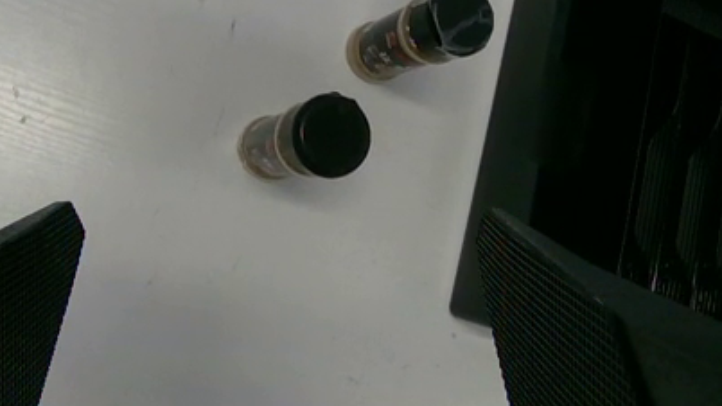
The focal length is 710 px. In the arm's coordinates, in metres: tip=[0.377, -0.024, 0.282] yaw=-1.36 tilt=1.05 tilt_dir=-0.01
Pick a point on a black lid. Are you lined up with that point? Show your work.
Black lid: pixel (331, 124)
Spot straight below the gripper: (130, 220)
Error right in the image ≈ 0.079 m
Error up in the image ≈ 0.045 m
Image right, in the arm's axes = (cos(yaw), sin(yaw)) = (cos(-1.36), sin(-1.36)) = (0.209, -0.978)
Image up, in the arm's axes = (-sin(yaw), cos(yaw)) = (0.978, 0.209)
Move = error right · image right + error up · image up = 0.079 · (0.209, -0.978) + 0.045 · (0.978, 0.209) = (0.061, -0.068) m
New position = tip + move = (0.377, -0.024) + (0.061, -0.068) = (0.438, -0.092) m
Length of the move = √(0.061² + (-0.068)²) = 0.091 m
Lined up (within 0.02 m)? 0.091 ≥ 0.02, so no
